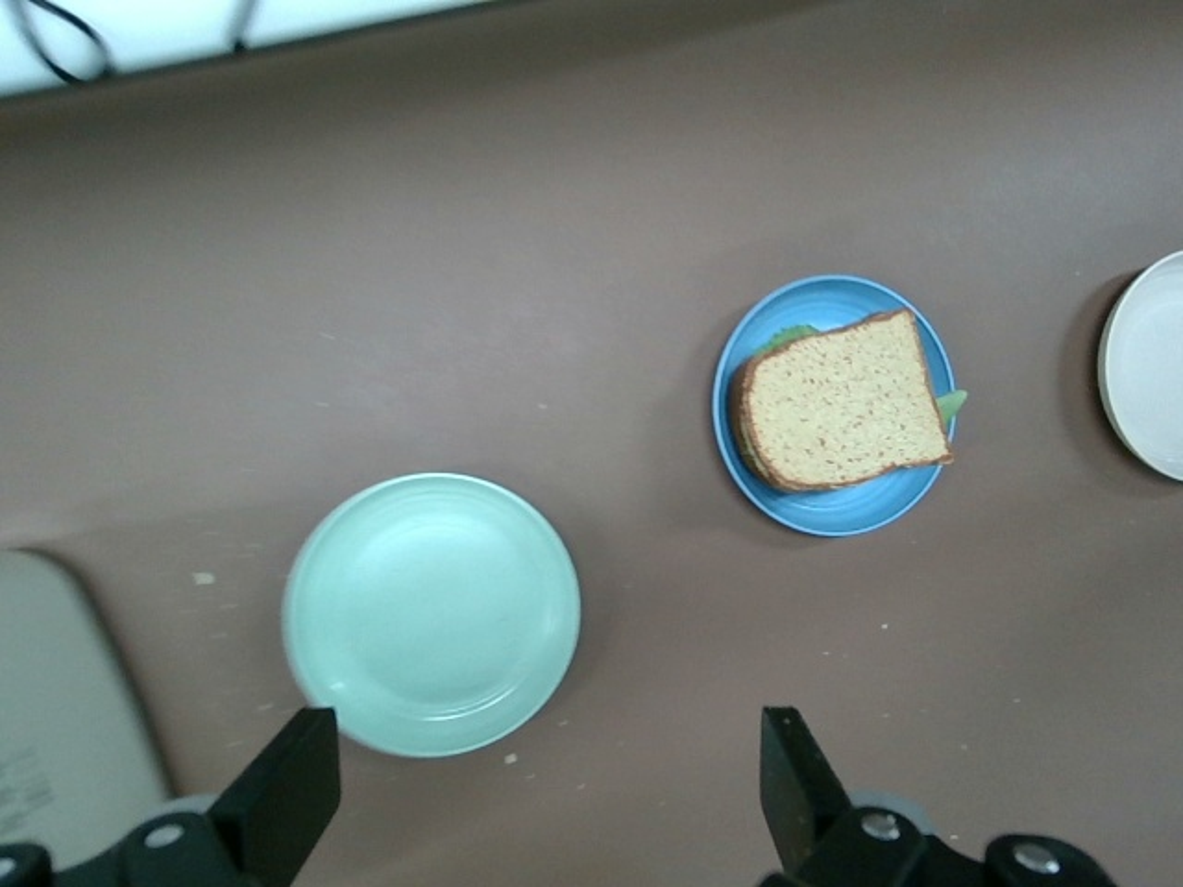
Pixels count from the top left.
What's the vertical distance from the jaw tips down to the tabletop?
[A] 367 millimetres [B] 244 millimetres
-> A
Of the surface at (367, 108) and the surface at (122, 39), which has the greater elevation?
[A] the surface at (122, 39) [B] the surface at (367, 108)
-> A
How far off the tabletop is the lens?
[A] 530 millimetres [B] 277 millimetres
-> A
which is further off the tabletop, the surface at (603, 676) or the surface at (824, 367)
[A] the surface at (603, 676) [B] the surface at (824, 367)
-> B
